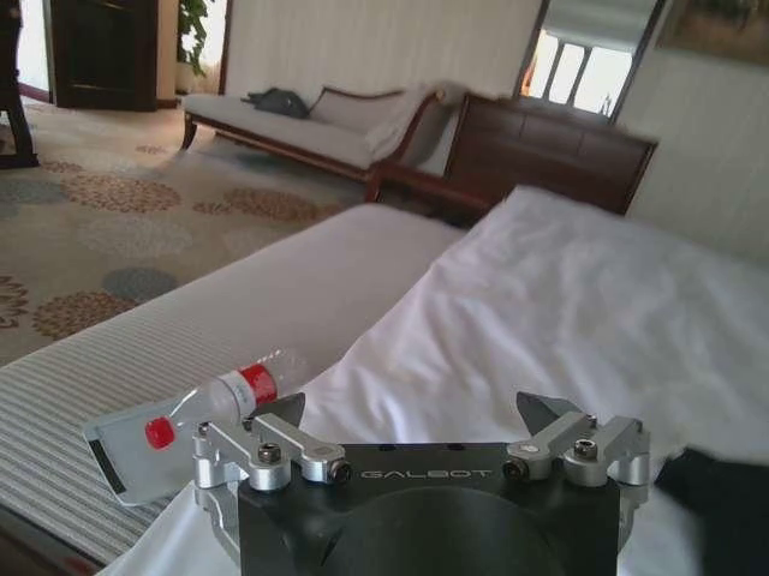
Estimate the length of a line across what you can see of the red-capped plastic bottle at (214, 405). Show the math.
True span ≈ 21.9 cm
Opposite edges: (147, 437), (307, 363)
Apparent span = √((307 - 147)² + (437 - 363)²) = 176 px
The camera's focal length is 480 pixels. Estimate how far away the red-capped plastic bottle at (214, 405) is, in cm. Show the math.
Depth = focal length · true span / apparent span = 480 · 21.9 / 176 = 59.7 cm
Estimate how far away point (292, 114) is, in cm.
346.0
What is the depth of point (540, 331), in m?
0.616
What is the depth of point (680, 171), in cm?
304.0
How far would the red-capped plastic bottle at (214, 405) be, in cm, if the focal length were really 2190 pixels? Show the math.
Depth = focal length · true span / apparent span = 2190 · 21.9 / 176 = 272.5 cm
